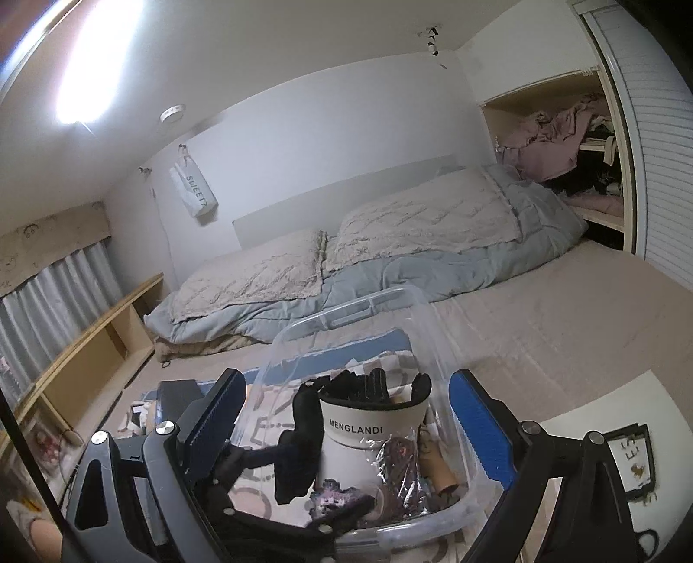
Pixel [143, 197] is at a depth of 109.9 cm.
Relative to pixel [490, 234], pixel [487, 156] is further back by 35.2 cm.
Comparing how far pixel [204, 128] and pixel [156, 260] are from the camera, the farther is pixel [156, 260].
From the look of it, pixel [473, 145] is 110.0 cm from the camera.
Measured from the camera, pixel [406, 175] is 115.6 cm away.
